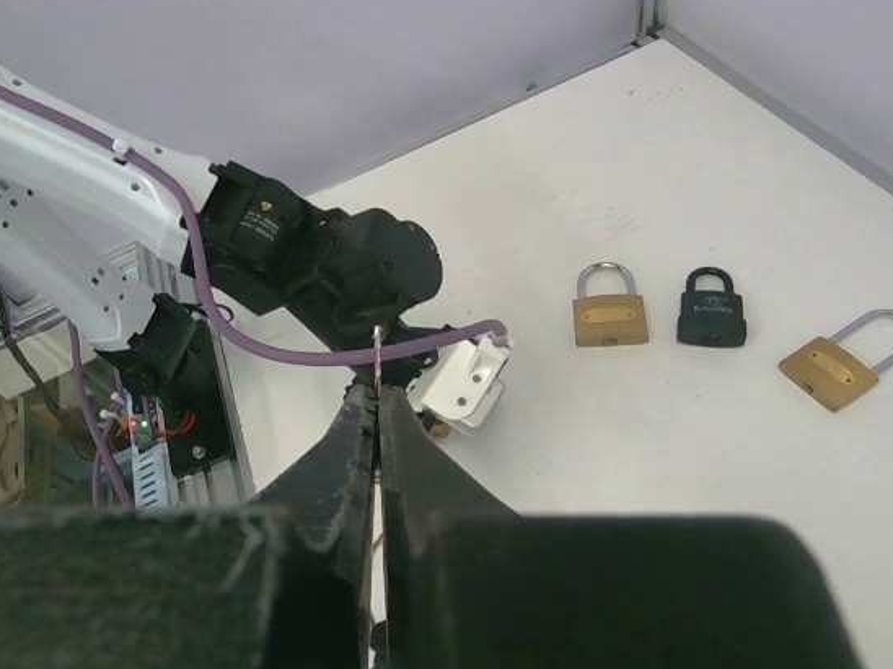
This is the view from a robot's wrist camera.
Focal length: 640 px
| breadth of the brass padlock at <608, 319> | 64 millimeters |
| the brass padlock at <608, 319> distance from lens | 608 millimeters |
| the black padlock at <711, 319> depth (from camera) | 572 millimeters |
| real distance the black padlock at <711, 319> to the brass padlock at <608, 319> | 89 millimeters |
